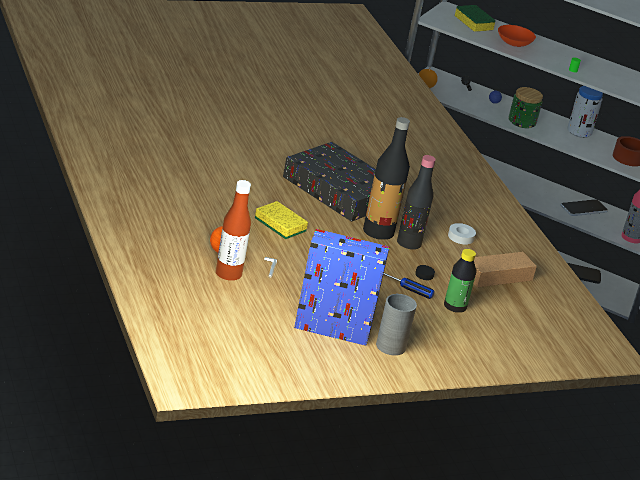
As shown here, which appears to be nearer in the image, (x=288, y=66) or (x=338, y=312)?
(x=338, y=312)

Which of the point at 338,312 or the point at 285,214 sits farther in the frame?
the point at 285,214

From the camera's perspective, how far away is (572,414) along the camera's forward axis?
436.0cm

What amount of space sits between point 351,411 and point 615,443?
72.3cm

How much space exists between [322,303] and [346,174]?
24.00 inches

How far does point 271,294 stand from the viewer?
3484 mm

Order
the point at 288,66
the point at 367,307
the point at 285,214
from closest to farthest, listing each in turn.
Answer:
1. the point at 367,307
2. the point at 285,214
3. the point at 288,66

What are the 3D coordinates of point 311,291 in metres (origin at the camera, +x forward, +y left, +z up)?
(3.336, 0.018, -0.108)

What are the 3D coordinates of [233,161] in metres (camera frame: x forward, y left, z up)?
(3.955, 0.215, 0.195)

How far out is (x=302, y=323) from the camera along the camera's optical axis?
338.0 cm

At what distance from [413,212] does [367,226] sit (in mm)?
128

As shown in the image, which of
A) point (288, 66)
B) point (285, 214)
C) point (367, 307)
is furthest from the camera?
point (288, 66)

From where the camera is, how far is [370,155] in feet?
13.462

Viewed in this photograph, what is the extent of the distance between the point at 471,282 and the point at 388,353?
282mm

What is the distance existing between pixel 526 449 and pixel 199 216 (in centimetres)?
113.4

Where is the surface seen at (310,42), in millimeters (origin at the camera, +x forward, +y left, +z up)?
(4625, 28, 575)

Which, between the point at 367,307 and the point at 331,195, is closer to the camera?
the point at 367,307

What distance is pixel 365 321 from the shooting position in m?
3.349

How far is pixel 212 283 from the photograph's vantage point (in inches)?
137.06

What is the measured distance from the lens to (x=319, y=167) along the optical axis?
3.883 metres

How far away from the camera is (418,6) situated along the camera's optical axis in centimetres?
471.1

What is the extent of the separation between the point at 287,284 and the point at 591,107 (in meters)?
1.557

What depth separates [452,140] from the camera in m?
4.253
